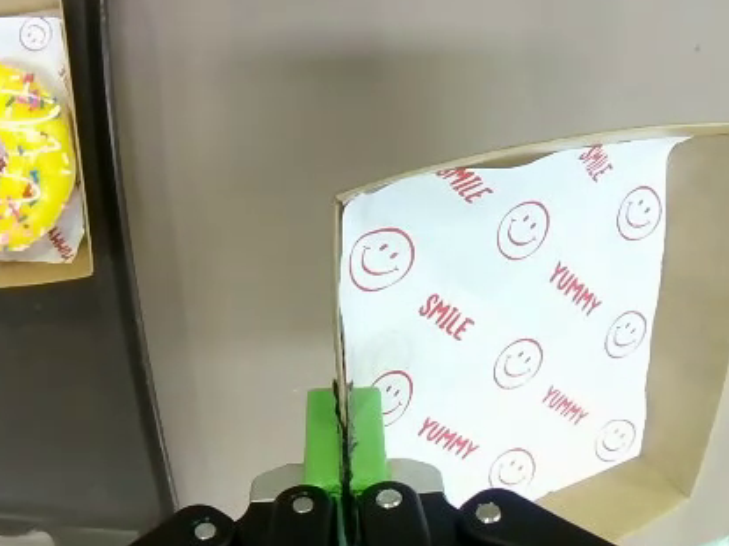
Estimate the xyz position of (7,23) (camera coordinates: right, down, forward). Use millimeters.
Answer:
(-172, -118, 256)

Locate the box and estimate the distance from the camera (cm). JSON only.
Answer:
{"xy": [554, 302], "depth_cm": 16.9}

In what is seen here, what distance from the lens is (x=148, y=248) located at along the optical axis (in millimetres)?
329

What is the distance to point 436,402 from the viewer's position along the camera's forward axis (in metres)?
0.17

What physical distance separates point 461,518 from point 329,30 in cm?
26.2

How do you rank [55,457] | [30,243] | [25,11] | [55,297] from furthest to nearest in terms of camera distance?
[55,457] > [55,297] > [30,243] > [25,11]

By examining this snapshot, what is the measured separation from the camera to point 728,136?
16.4 centimetres

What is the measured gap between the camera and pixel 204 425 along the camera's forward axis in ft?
1.21

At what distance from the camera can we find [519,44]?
0.32 metres

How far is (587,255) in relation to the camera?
16.9 centimetres

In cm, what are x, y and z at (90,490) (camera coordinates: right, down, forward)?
(-17.8, 14.6, 37.5)

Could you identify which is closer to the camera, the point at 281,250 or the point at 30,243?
the point at 30,243

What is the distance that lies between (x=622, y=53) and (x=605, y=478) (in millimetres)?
238

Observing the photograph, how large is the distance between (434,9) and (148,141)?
163 mm

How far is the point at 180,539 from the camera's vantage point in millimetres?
92

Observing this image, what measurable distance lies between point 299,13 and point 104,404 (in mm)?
250

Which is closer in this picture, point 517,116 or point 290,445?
point 517,116

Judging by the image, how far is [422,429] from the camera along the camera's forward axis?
16.8 cm
